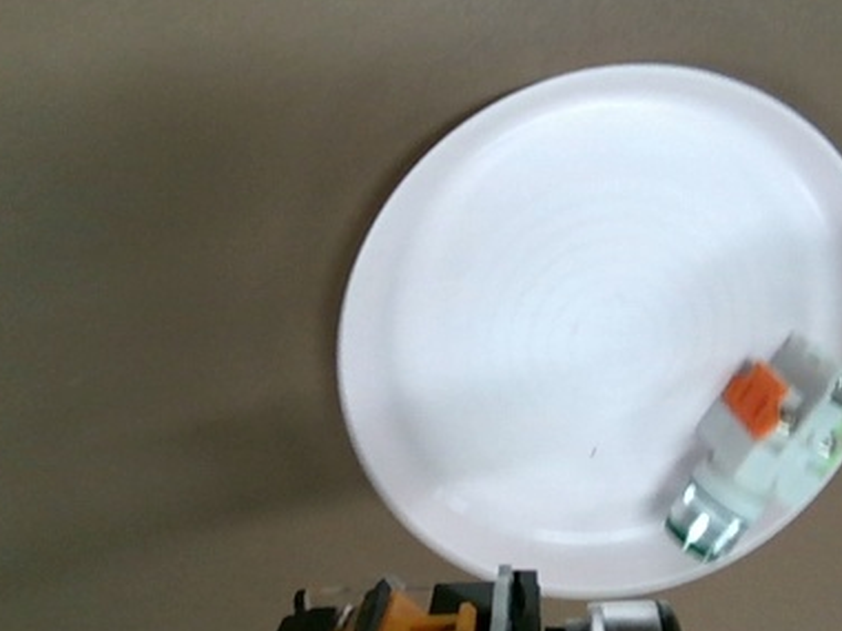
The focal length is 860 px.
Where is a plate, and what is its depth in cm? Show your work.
Position in the image: (619, 235)
Endpoints: (434, 548), (792, 111)
Span in the image = √((792 − 434)² + (548 − 111)²) = 565 px
Physical span ≈ 18.7 cm
Distance = focal length × physical span ÷ span in the image = 860 × 18.7 ÷ 565 = 28.5 cm
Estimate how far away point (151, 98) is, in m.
0.248
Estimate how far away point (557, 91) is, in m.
0.257
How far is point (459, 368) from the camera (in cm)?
29.1
